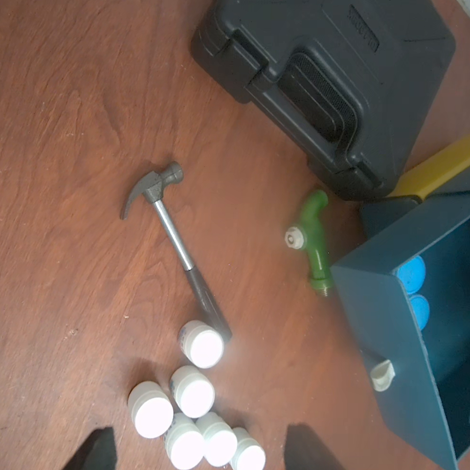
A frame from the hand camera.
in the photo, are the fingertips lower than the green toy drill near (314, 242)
yes
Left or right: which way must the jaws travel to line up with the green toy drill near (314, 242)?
right
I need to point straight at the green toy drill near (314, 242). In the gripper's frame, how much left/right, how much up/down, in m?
0.118 right, then 0.056 down
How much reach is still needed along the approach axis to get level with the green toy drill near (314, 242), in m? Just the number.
0.246
